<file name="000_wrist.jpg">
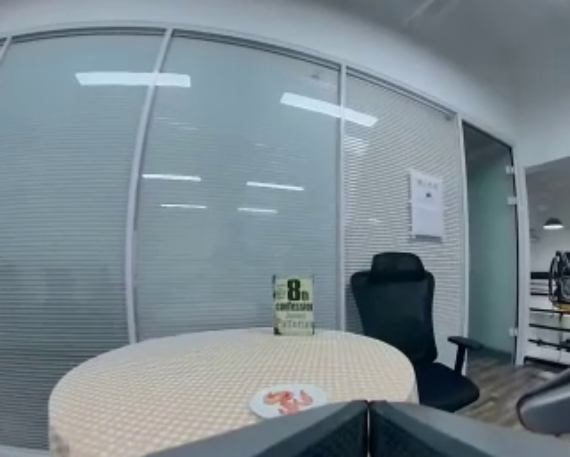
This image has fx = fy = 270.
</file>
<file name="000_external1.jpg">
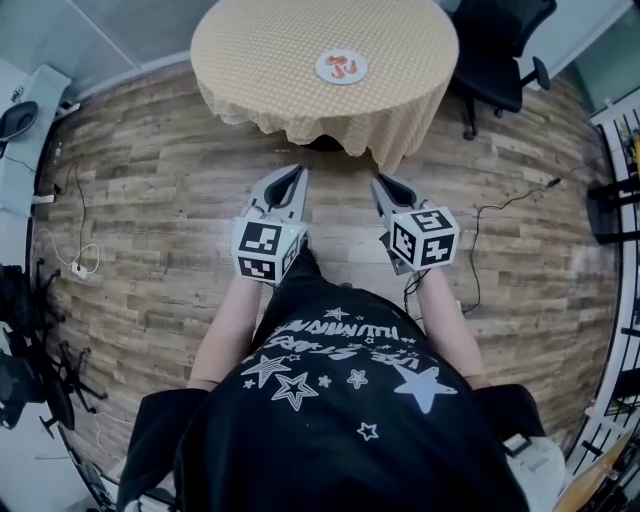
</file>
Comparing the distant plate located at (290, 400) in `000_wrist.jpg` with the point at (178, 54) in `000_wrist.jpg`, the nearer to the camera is the distant plate located at (290, 400) in `000_wrist.jpg`.
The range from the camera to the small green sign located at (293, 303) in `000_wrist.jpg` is one hundred six centimetres.
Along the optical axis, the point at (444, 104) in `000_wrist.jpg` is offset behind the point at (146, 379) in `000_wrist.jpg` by one hundred twenty-eight centimetres.
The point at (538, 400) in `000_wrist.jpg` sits ten centimetres from the camera.
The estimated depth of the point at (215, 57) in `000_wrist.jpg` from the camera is one hundred fifty centimetres.
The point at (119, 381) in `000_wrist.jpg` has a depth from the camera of fifty-nine centimetres.
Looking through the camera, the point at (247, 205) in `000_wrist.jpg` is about one hundred forty-two centimetres away.
